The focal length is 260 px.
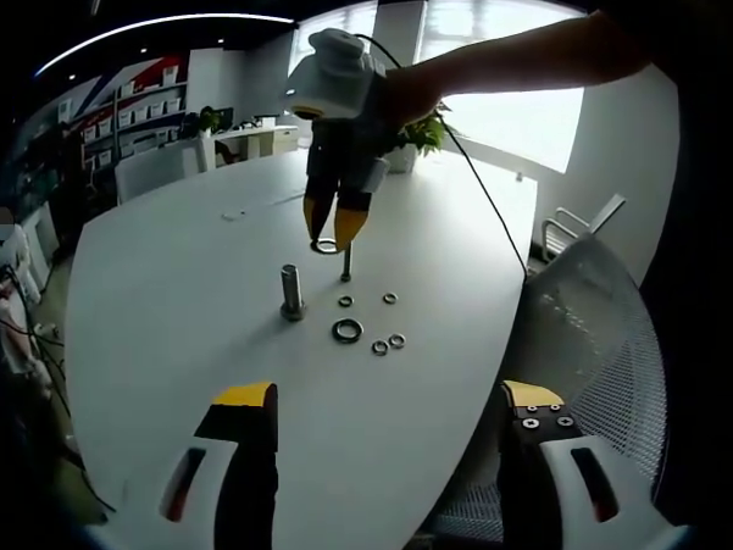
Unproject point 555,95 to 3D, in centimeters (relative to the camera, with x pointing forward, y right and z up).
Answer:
(148.6, 174.9, 170.8)

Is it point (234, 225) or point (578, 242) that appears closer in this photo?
point (578, 242)

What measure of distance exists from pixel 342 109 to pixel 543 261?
166.0 centimetres

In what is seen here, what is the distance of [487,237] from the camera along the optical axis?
57.4 cm

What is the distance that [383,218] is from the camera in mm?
585

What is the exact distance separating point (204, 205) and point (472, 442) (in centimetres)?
76.5

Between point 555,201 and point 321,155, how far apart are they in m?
2.658

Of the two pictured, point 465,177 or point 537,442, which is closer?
point 537,442

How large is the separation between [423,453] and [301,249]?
366 millimetres

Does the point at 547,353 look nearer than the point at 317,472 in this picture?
No

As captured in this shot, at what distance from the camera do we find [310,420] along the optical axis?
208 mm

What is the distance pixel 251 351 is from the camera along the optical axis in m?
0.262

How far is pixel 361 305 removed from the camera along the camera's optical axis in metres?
0.343

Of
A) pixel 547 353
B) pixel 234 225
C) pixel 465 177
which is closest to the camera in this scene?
pixel 547 353

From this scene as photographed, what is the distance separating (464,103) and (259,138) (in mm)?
2651

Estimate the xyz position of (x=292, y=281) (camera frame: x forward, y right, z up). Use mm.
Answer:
(283, -84, -7)

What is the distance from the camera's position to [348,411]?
22.1 centimetres

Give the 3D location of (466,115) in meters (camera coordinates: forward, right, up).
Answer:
(2.173, 1.020, 1.673)

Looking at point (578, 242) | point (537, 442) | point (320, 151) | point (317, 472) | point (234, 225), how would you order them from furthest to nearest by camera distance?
point (234, 225) > point (578, 242) > point (320, 151) > point (317, 472) > point (537, 442)

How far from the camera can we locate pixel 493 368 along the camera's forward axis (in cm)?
26.9

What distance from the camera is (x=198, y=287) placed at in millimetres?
336

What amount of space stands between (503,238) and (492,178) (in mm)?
876

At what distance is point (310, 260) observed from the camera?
419 millimetres
